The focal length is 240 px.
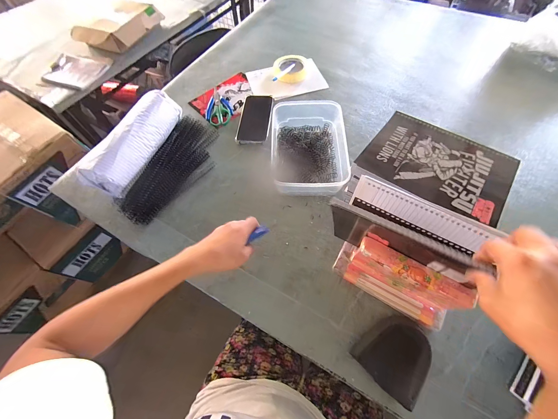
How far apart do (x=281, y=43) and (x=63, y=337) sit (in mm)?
960

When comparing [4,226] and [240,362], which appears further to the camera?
[4,226]

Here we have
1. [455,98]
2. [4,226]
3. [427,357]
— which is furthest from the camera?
[4,226]

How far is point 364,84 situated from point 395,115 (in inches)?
13.21

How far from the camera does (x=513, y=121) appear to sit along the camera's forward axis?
1.951 ft

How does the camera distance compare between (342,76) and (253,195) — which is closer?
(253,195)

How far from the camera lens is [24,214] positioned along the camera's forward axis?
1061mm

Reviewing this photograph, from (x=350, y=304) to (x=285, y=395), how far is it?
0.674 ft

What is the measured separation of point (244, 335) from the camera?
0.555 m

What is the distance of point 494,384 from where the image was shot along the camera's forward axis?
1.140 feet

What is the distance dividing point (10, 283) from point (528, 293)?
1497 mm

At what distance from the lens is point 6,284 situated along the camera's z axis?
0.943m

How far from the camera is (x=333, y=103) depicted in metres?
0.546

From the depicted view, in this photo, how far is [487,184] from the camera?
339mm

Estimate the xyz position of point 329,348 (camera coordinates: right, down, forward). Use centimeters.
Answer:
(8.3, 22.5, 38.4)

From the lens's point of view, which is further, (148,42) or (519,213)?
(148,42)

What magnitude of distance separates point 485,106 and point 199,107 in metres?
0.777

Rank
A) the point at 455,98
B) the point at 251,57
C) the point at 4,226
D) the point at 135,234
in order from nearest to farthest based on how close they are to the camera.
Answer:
1. the point at 135,234
2. the point at 455,98
3. the point at 251,57
4. the point at 4,226

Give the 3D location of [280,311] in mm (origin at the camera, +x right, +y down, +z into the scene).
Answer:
(2, 179, 415)

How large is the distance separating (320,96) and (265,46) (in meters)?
0.343

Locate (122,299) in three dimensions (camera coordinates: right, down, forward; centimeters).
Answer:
(-20.3, 11.7, 30.7)

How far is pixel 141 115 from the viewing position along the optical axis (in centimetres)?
52.2

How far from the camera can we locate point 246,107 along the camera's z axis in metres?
0.640
